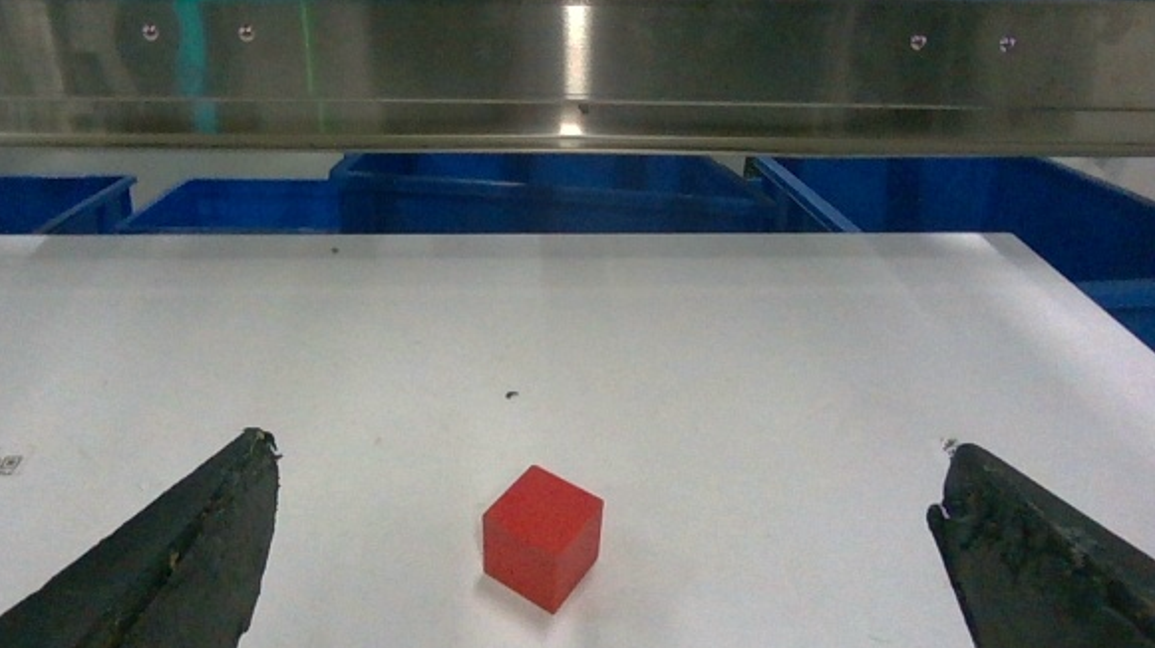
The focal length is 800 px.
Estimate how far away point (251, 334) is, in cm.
46.9
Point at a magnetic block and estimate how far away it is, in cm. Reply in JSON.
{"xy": [543, 535], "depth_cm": 30.1}
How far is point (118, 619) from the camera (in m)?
0.068
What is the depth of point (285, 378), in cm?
43.3
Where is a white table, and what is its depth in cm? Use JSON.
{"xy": [780, 366], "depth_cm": 45.2}
